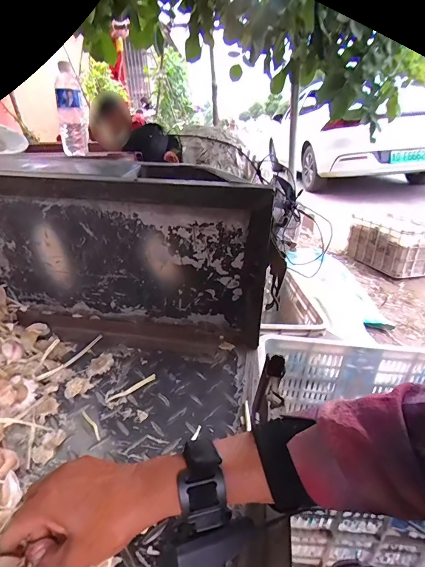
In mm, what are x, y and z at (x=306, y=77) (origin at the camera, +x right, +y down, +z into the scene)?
(530, -1165, 1926)

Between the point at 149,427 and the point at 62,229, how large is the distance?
0.279 m

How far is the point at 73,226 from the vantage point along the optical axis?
0.452m

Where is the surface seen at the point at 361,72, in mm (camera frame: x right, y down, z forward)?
(702, -993, 1606)

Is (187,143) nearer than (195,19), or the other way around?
(187,143)

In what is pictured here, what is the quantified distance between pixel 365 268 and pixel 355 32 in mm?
1194

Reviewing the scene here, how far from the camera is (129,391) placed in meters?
0.451

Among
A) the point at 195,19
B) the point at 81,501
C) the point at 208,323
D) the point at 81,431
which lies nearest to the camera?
the point at 81,501

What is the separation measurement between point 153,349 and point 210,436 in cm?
17.4

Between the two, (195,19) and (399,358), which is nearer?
(399,358)

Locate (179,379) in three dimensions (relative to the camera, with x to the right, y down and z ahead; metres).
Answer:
(-0.046, 0.132, 0.466)

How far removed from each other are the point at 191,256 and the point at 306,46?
1.804 metres

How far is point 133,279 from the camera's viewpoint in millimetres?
479

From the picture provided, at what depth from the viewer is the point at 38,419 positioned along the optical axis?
1.347 ft

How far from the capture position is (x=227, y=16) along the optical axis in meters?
2.020

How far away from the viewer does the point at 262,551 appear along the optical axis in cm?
29.4

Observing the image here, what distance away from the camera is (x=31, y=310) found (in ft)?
1.771

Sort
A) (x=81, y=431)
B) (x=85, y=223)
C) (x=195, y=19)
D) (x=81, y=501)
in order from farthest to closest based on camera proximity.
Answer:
(x=195, y=19) > (x=85, y=223) > (x=81, y=431) > (x=81, y=501)

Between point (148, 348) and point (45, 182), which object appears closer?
point (45, 182)

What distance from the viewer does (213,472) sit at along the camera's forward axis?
26.8 cm

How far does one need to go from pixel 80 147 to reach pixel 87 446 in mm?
774

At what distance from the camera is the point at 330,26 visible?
1.745m

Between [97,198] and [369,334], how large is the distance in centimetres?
119.9
